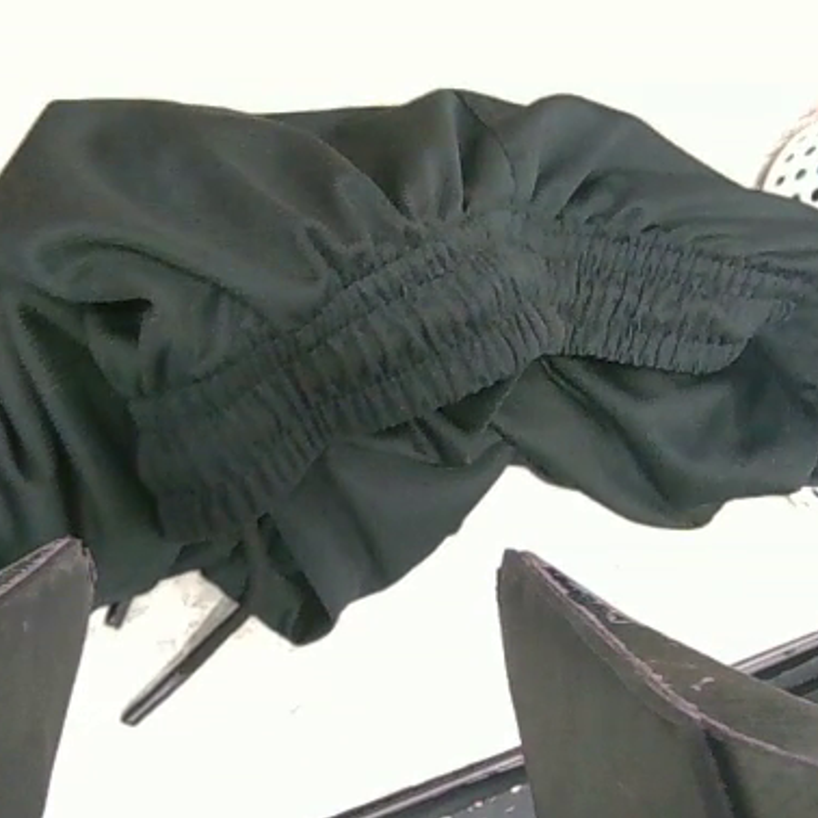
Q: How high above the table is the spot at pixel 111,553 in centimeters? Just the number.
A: 5.6
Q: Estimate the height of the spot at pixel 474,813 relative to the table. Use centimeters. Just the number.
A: 0.0
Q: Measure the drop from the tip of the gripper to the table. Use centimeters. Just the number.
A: 15.6
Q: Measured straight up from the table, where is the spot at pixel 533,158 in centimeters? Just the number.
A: 6.1
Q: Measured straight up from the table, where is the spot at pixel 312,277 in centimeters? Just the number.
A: 9.3
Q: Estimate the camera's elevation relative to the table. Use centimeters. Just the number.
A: 29.1
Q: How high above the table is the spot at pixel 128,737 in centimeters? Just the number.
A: 0.0
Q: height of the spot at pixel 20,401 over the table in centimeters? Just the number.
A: 5.3
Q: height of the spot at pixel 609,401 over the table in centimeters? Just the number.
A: 4.7
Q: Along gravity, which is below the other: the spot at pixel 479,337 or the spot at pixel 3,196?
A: spot at pixel 3,196
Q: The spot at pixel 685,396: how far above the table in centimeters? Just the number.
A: 6.0
